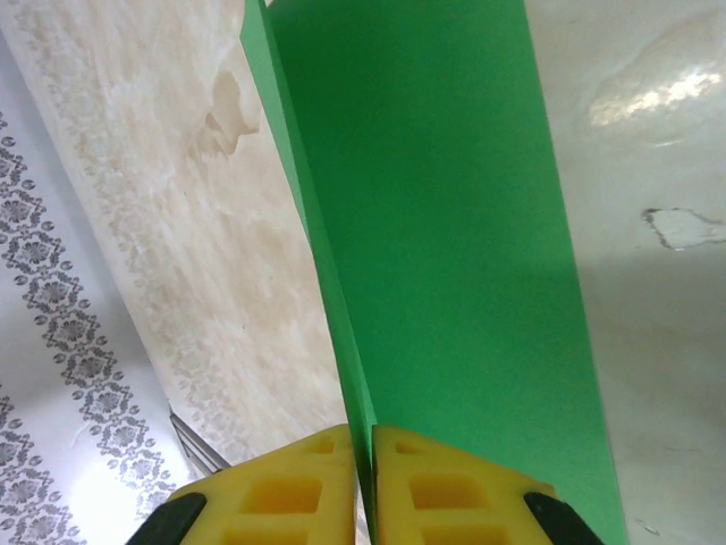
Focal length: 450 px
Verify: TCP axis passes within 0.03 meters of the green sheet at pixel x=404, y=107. no
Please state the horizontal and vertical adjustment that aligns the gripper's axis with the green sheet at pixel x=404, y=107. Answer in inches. right by 0.3 / up by 2.5
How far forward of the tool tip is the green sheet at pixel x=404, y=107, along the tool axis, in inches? 1.5
